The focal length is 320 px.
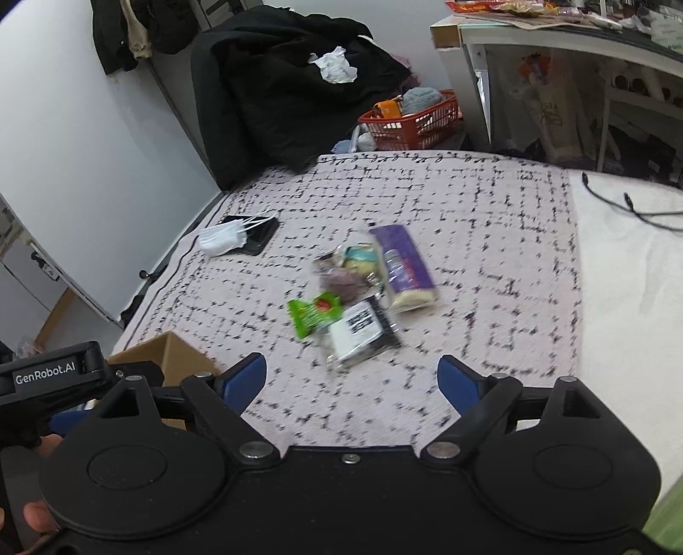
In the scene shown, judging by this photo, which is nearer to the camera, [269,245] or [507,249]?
[507,249]

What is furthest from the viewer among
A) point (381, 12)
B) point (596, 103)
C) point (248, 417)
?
point (381, 12)

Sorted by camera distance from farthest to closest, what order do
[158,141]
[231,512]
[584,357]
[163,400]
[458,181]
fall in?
[158,141]
[458,181]
[584,357]
[163,400]
[231,512]

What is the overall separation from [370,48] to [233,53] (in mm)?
330

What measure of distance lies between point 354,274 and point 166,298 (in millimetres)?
380

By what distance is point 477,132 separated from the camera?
58.1cm

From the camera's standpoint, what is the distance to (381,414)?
27.4 cm

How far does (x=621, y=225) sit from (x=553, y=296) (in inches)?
6.89

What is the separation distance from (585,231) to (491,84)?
0.597 meters

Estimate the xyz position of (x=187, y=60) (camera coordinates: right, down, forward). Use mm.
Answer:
(-721, -979, 1015)

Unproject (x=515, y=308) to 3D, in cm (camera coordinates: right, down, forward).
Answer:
(16.8, 2.7, 29.5)

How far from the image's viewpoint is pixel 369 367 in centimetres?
30.9

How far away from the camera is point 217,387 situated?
3.63 inches

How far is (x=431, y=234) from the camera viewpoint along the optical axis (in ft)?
1.298

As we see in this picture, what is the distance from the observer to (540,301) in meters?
0.290

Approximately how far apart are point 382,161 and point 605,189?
378 mm

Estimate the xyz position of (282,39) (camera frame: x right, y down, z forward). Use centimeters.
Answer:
(-15.0, -53.6, 54.0)

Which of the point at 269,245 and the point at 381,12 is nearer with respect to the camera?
the point at 269,245

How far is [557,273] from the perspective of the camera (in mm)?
301

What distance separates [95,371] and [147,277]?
150.5cm

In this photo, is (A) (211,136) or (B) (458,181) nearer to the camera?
(B) (458,181)

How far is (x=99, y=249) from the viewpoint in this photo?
44.22 inches

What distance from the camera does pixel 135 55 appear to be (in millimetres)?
822
